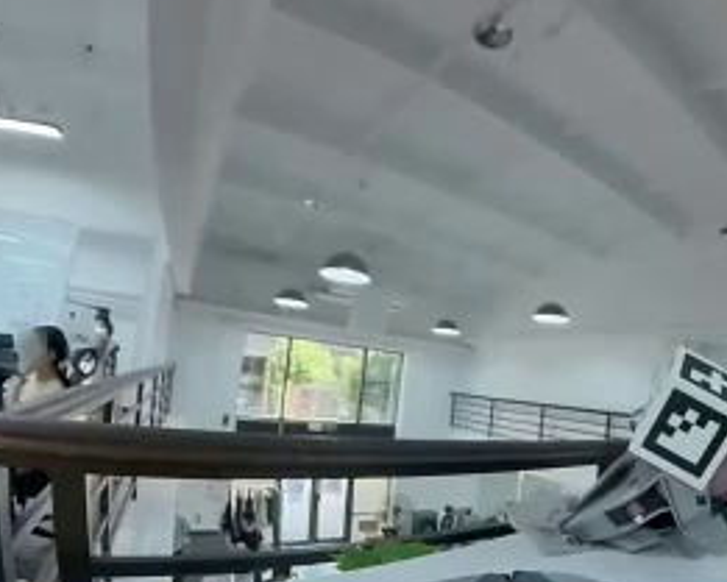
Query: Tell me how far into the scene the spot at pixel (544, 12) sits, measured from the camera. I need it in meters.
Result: 2.36 meters
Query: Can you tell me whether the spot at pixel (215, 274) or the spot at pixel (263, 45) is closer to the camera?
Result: the spot at pixel (263, 45)
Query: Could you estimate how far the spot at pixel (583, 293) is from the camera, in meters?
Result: 5.63 meters
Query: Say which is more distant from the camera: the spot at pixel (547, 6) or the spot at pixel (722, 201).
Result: the spot at pixel (722, 201)
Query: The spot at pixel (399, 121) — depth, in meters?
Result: 4.15 meters
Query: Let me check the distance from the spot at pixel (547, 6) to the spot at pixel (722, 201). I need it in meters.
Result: 3.35 meters
